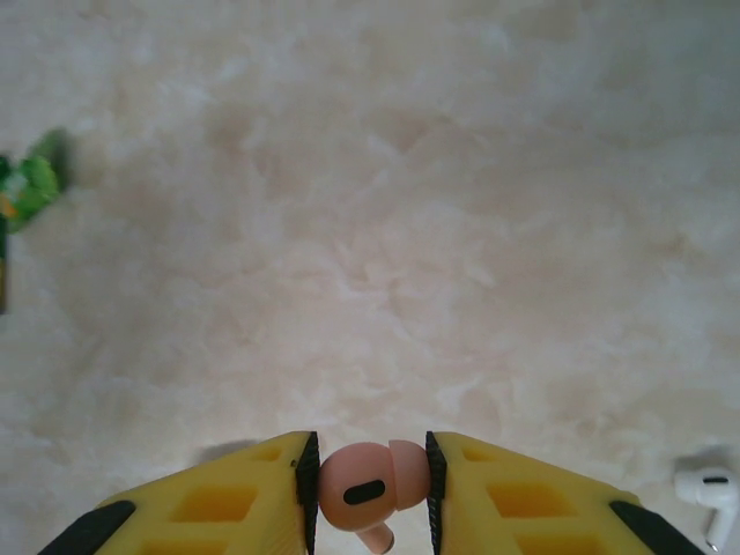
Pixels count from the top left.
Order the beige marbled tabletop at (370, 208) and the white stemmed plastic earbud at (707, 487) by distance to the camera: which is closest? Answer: the white stemmed plastic earbud
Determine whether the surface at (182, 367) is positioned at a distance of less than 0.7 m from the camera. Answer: yep
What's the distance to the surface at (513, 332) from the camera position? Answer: approx. 0.225 m
